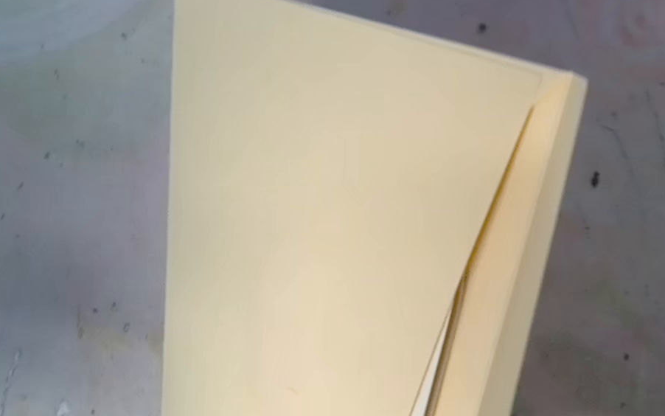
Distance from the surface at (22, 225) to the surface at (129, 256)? The distance is about 2.7 inches.
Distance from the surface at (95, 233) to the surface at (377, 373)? The distance is about 6.6 inches.
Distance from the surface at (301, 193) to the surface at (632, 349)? The distance is about 4.1 inches.
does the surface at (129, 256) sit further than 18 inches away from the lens No.
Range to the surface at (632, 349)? Depth: 4.9 inches.
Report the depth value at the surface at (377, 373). I'd say 5.1 inches.
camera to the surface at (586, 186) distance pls Maybe 5.5 inches.
